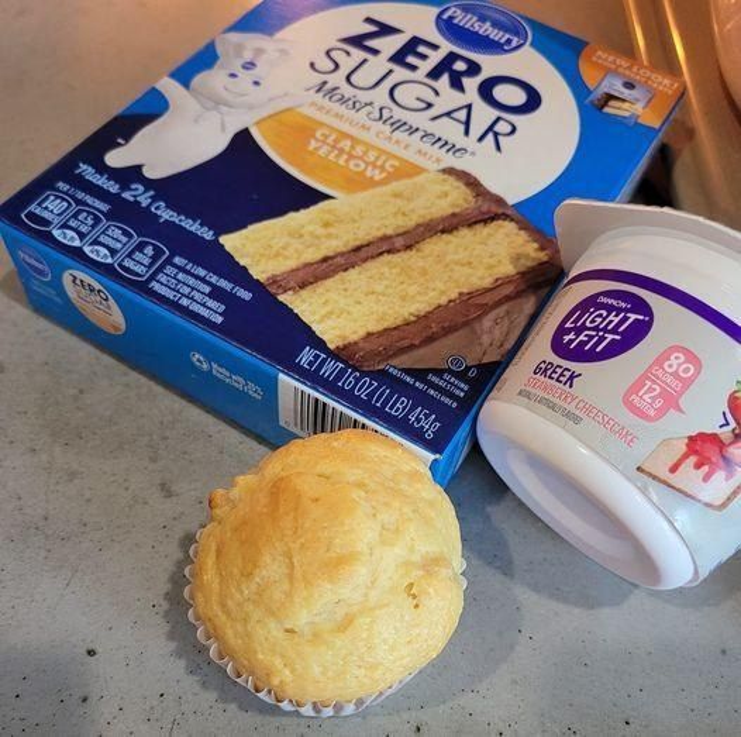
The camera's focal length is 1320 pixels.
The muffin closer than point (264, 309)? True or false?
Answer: True
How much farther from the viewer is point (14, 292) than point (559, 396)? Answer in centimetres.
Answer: 8.2 cm
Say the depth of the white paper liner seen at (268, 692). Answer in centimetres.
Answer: 34.4 cm
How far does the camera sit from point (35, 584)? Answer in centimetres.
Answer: 37.0 cm
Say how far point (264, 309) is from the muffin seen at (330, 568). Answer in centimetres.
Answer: 9.3 cm
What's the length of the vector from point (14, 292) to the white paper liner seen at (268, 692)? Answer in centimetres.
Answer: 16.2 cm
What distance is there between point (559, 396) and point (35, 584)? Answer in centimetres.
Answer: 15.5 cm
